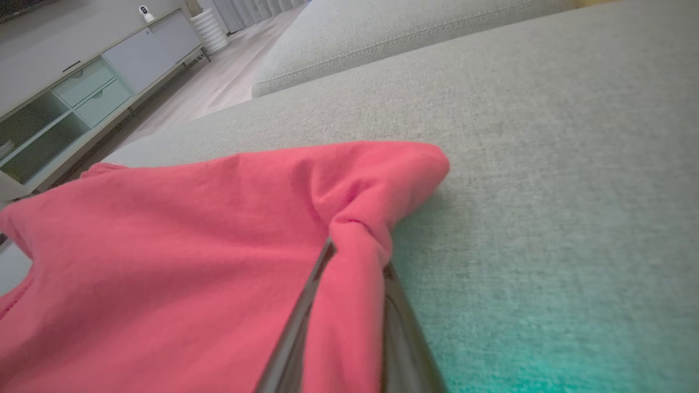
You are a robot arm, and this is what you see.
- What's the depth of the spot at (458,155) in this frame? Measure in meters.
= 0.125
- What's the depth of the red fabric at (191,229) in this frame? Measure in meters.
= 0.113
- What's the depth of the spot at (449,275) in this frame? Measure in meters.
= 0.092
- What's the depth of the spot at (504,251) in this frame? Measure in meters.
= 0.090
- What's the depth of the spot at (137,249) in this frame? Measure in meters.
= 0.106
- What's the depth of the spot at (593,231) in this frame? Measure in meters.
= 0.084
